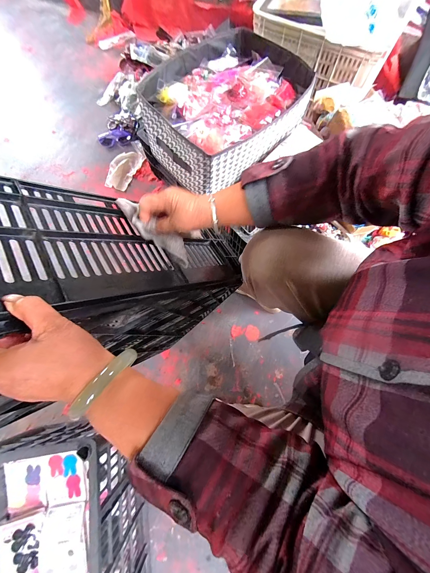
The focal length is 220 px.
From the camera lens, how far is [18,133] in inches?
44.35

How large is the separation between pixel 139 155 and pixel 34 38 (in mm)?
1205

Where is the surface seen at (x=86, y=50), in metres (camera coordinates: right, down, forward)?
(-0.737, -1.351, 1.283)

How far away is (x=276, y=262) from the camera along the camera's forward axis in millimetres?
333

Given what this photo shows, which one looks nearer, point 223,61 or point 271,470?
point 271,470

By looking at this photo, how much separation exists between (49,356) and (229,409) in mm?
177

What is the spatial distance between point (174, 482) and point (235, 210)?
31.7cm

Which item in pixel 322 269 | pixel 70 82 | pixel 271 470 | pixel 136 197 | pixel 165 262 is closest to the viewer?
pixel 271 470

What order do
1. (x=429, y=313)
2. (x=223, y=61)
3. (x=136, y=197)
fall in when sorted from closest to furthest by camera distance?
1. (x=429, y=313)
2. (x=223, y=61)
3. (x=136, y=197)

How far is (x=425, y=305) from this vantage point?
0.166 metres

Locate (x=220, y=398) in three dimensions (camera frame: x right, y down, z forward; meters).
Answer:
(0.018, 0.346, 0.691)

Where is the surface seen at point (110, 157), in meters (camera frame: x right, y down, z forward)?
(-0.478, -0.589, 1.023)

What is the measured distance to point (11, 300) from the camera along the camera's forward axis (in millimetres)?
198

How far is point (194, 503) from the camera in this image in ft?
0.572

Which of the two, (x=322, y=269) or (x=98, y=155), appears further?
(x=98, y=155)

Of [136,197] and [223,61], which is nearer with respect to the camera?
[223,61]

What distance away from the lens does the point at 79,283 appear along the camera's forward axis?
0.263m

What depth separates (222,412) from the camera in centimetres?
22.2

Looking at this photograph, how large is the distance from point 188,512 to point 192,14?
1.915 metres

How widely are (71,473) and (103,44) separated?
2.006 m

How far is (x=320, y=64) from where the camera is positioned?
2.704 feet

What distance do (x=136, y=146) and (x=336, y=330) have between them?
114.4cm

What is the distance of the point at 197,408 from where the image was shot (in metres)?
0.212
